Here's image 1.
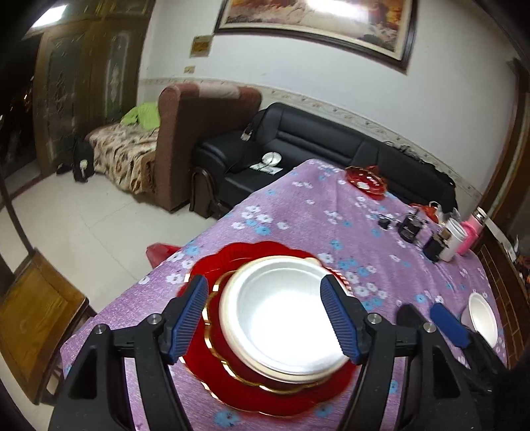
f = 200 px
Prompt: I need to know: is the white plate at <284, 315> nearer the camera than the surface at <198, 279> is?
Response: no

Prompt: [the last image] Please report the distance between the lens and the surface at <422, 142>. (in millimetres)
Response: about 1241 millimetres

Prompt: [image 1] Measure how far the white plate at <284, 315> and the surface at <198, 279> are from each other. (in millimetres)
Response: about 123 millimetres

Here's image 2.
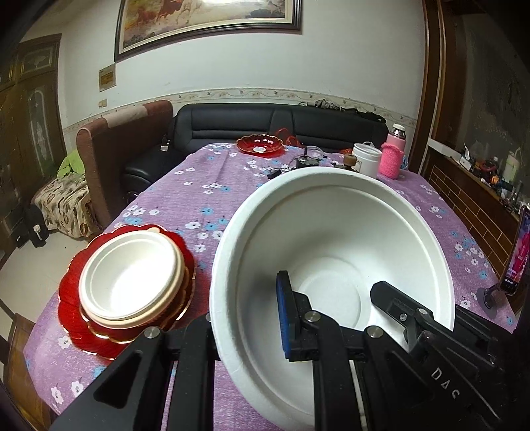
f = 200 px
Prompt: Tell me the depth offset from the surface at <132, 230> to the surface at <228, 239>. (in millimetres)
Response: about -169 millimetres

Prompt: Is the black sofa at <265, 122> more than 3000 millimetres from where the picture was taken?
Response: no

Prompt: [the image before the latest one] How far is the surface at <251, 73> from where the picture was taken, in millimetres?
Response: about 1570 millimetres

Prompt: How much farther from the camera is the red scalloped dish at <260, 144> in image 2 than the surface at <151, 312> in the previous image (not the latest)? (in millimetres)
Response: 536 millimetres

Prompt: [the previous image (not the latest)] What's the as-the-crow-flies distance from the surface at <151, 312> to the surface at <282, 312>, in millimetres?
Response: about 144 millimetres

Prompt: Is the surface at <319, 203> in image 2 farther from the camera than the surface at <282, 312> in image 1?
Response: no

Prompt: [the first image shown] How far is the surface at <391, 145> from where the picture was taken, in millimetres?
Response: about 1373 millimetres

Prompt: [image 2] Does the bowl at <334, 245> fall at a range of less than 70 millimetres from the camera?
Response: no

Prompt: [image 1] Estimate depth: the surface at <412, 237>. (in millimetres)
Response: about 438 millimetres

